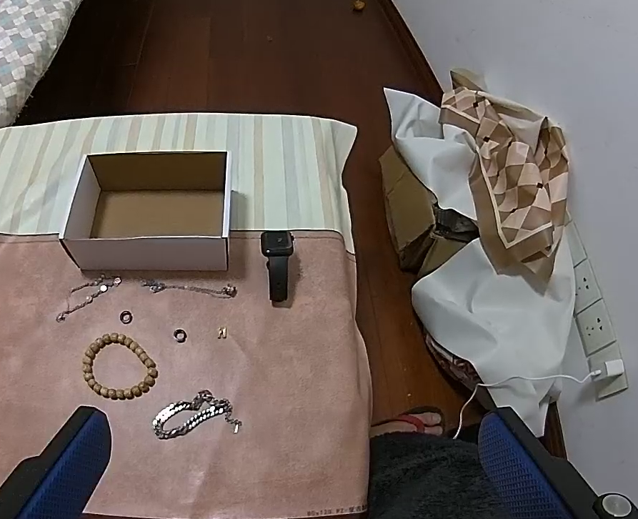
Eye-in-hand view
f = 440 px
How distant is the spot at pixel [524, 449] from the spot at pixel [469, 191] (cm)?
87.5 centimetres.
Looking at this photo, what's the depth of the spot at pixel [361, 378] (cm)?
45.5 centimetres.
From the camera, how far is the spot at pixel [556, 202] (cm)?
74.4 centimetres.
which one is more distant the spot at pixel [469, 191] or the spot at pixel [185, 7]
The spot at pixel [185, 7].
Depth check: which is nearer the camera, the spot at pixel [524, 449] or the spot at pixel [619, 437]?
The spot at pixel [524, 449].
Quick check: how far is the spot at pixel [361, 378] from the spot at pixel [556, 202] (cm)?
55.1 centimetres.
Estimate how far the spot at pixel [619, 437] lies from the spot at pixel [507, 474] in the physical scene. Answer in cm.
78.4 centimetres.
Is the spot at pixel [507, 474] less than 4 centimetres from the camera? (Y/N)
N.
